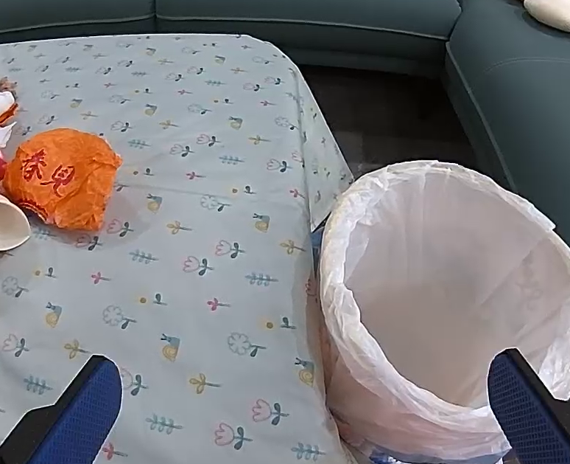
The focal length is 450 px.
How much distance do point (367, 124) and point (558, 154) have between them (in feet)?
2.18

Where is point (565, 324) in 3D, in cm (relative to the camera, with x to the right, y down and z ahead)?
(24.4, 8.1, 33.9)

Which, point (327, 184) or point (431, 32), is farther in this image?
point (431, 32)

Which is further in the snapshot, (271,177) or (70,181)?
(271,177)

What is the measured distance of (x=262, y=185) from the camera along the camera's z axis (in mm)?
423

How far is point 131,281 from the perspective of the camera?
0.35 m

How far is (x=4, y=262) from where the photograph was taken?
0.34 metres

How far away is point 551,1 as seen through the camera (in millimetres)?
831

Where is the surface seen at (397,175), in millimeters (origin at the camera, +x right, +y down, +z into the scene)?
(104, -52, 413)

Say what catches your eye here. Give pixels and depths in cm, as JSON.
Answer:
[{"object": "white bag", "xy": [453, 282], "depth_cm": 51.1}]

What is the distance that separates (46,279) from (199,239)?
13.5 centimetres

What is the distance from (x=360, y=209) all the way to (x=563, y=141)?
0.46m

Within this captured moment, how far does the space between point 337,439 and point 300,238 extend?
0.17 meters

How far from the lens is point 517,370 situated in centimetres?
9.3

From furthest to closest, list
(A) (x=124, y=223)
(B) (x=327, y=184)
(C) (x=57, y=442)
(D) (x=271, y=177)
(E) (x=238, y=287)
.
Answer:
(B) (x=327, y=184), (D) (x=271, y=177), (A) (x=124, y=223), (E) (x=238, y=287), (C) (x=57, y=442)

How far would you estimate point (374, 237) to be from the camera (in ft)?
1.50

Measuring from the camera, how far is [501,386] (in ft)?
0.33

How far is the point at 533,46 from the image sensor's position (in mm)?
796
